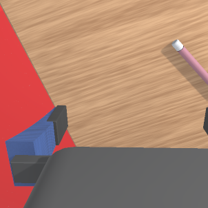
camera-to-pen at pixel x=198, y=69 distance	218mm.
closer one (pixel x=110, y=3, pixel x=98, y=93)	Pixel x=110, y=3.
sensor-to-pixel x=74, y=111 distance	259mm.
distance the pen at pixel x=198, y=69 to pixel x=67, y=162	185mm.
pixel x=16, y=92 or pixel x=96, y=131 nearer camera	Pixel x=96, y=131.
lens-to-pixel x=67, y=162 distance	93mm.
